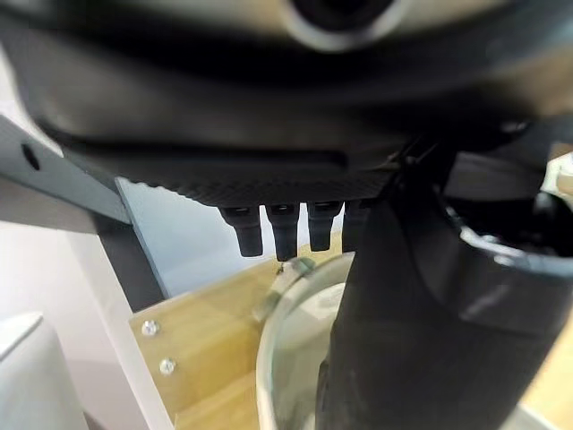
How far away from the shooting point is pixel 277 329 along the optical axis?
0.191m

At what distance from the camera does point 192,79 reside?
4.9cm

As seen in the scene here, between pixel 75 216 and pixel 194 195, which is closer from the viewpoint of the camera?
pixel 194 195

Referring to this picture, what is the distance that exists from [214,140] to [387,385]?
0.234 ft

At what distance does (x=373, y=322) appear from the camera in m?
0.066

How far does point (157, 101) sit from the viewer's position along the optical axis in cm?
5.2

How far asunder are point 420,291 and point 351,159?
0.032 m

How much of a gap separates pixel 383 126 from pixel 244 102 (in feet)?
0.090

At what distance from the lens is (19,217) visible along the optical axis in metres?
0.141

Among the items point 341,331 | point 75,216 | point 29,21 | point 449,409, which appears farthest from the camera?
point 75,216

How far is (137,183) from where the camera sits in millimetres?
72

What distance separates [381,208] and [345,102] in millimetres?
25

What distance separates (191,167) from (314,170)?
0.099 feet

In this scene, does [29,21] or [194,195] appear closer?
[29,21]

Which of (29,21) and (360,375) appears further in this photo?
(360,375)

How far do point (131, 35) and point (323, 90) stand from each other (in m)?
0.032

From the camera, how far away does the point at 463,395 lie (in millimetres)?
59

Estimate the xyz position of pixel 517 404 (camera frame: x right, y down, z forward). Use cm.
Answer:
(4.8, 3.9, 6.0)

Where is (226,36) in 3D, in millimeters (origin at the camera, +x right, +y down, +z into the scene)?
(-11, -30, 43)

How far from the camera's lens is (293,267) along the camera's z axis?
0.211m

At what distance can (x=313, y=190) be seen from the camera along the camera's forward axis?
0.260 ft

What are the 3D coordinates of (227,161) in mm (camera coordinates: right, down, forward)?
(-17, -15, 65)

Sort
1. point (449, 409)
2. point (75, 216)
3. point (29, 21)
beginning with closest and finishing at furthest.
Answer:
point (29, 21), point (449, 409), point (75, 216)
